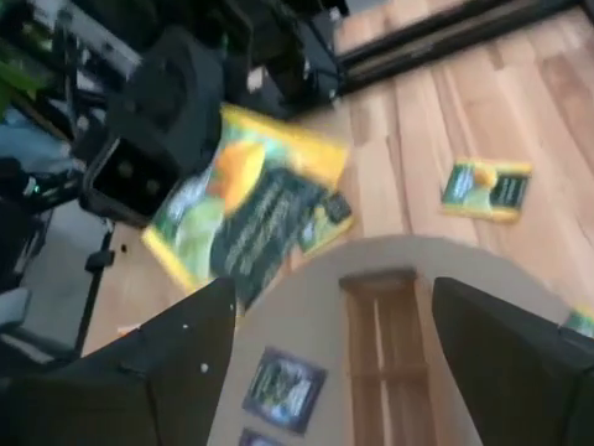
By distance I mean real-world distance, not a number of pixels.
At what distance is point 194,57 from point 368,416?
12.23 inches

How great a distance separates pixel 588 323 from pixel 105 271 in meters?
0.62

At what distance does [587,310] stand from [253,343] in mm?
320

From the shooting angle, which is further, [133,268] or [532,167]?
[133,268]

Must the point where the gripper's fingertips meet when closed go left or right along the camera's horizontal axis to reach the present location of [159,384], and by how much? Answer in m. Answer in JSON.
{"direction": "left", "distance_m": 0.033}

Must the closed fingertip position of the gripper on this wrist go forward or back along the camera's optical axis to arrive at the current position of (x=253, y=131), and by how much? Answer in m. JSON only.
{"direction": "forward", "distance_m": 0.040}

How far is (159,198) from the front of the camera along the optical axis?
249mm

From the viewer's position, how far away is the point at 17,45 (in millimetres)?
188

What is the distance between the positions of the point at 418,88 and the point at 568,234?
26.4cm

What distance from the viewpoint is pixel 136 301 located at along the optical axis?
568mm

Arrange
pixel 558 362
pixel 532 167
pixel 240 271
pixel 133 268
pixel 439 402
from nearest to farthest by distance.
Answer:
pixel 558 362 → pixel 240 271 → pixel 439 402 → pixel 532 167 → pixel 133 268

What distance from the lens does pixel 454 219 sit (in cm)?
41.4

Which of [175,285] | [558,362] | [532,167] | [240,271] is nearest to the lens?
[558,362]

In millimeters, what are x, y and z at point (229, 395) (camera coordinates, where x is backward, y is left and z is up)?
(-432, 72, -186)

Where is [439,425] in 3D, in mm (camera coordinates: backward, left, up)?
(-292, -106, -149)

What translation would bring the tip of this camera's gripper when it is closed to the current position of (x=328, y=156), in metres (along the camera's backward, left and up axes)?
(-0.027, 0.001, 0.041)

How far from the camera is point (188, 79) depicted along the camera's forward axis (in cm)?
18.0

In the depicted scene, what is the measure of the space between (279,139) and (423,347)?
248 mm

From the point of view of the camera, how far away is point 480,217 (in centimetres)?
40.2

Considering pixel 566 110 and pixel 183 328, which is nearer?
pixel 183 328

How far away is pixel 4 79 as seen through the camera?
378 mm

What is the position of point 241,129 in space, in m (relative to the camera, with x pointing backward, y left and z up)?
(-0.153, 0.021, 0.035)

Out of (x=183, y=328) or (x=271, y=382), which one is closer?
(x=183, y=328)

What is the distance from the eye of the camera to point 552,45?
1.512 ft

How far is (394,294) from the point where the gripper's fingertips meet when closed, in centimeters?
29.2

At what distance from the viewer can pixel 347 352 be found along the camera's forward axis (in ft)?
1.14
